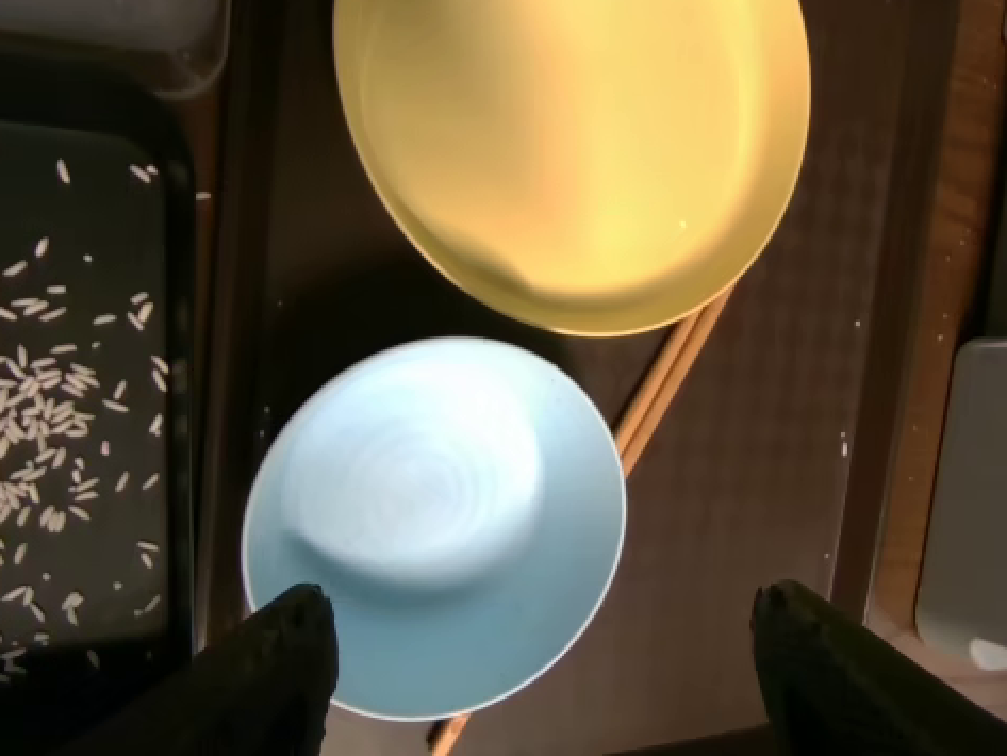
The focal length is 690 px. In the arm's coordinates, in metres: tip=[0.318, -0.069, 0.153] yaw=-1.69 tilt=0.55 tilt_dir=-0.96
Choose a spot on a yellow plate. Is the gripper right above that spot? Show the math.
Yellow plate: pixel (580, 118)
Where the gripper would land: (347, 428)
Offset right in the image: about 0.087 m
Offset up in the image: about 0.112 m
Image right, in the arm's axes = (cos(yaw), sin(yaw)) = (cos(-1.69), sin(-1.69)) = (-0.119, -0.993)
Image up, in the arm's axes = (-sin(yaw), cos(yaw)) = (0.993, -0.119)
Move = offset right * image right + offset up * image up = 0.087 * (-0.119, -0.993) + 0.112 * (0.993, -0.119) = (0.101, -0.100) m
New position = tip + move = (0.318, -0.069) + (0.101, -0.100) = (0.419, -0.169) m
Length of the move = sqrt(0.101^2 + (-0.100)^2) = 0.142 m
Lined up (within 0.02 m)? 0.142 >= 0.02, so no
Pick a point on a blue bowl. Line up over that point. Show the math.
Blue bowl: pixel (437, 492)
Where the gripper would land: (347, 428)
Offset right in the image: about 0.032 m
Offset up in the image: about -0.026 m
Image right, in the arm's axes = (cos(yaw), sin(yaw)) = (cos(-1.69), sin(-1.69)) = (-0.119, -0.993)
Image up, in the arm's axes = (-sin(yaw), cos(yaw)) = (0.993, -0.119)
Move = offset right * image right + offset up * image up = 0.032 * (-0.119, -0.993) + (-0.026) * (0.993, -0.119) = (-0.030, -0.029) m
New position = tip + move = (0.318, -0.069) + (-0.030, -0.029) = (0.288, -0.098) m
Length of the move = sqrt((-0.030)^2 + (-0.029)^2) = 0.042 m
Lined up before the move (within 0.02 m)? 0.042 >= 0.02, so no
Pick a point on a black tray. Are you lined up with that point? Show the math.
Black tray: pixel (50, 109)
Where the gripper would land: (347, 428)
Offset right in the image: about -0.080 m
Offset up in the image: about 0.096 m
Image right, in the arm's axes = (cos(yaw), sin(yaw)) = (cos(-1.69), sin(-1.69)) = (-0.119, -0.993)
Image up, in the arm's axes = (-sin(yaw), cos(yaw)) = (0.993, -0.119)
Move = offset right * image right + offset up * image up = -0.080 * (-0.119, -0.993) + 0.096 * (0.993, -0.119) = (0.105, 0.068) m
New position = tip + move = (0.318, -0.069) + (0.105, 0.068) = (0.423, -0.001) m
Length of the move = sqrt(0.105^2 + 0.068^2) = 0.125 m
Lined up (within 0.02 m)? 0.125 >= 0.02, so no
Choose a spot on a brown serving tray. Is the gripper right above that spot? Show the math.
Brown serving tray: pixel (754, 503)
Where the gripper would land: (347, 428)
Offset right in the image: about 0.182 m
Offset up in the image: about -0.048 m
Image right, in the arm's axes = (cos(yaw), sin(yaw)) = (cos(-1.69), sin(-1.69)) = (-0.119, -0.993)
Image up, in the arm's axes = (-sin(yaw), cos(yaw)) = (0.993, -0.119)
Move = offset right * image right + offset up * image up = 0.182 * (-0.119, -0.993) + (-0.048) * (0.993, -0.119) = (-0.069, -0.175) m
New position = tip + move = (0.318, -0.069) + (-0.069, -0.175) = (0.249, -0.244) m
Length of the move = sqrt((-0.069)^2 + (-0.175)^2) = 0.188 m
Lined up (within 0.02 m)? 0.188 >= 0.02, so no
